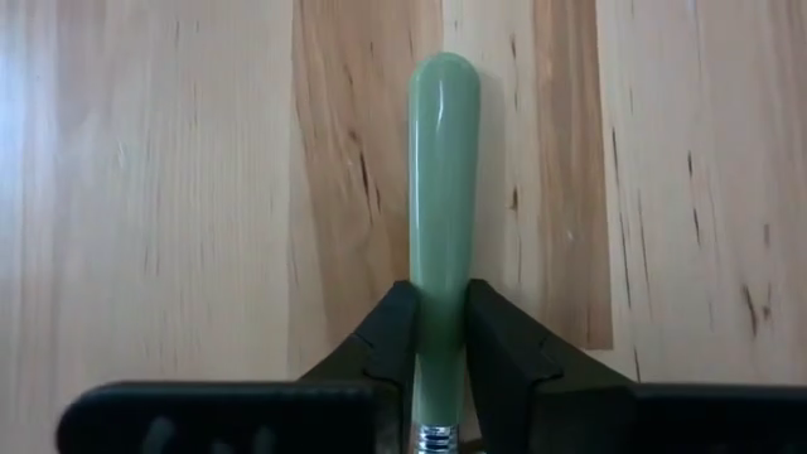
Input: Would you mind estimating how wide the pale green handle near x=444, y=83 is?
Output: 1.4 centimetres
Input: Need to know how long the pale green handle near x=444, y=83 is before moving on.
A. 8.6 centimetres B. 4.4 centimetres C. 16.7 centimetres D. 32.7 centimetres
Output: A.
